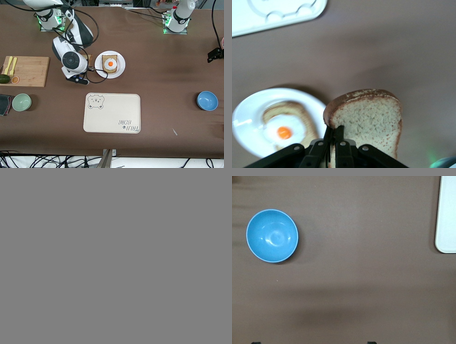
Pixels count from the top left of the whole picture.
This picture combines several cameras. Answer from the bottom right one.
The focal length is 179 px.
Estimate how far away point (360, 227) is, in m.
0.51
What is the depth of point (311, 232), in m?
0.51
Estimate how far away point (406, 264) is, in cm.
52.1
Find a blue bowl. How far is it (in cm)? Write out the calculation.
Location: (272, 235)
Opposite edges: (272, 209), (272, 263)
Size in the image = 263 − 209 = 54 px
Physical size ≈ 13.6 cm
Distance from the camera = focal length × physical size ÷ size in the image = 179 × 13.6 ÷ 54 = 45.1 cm
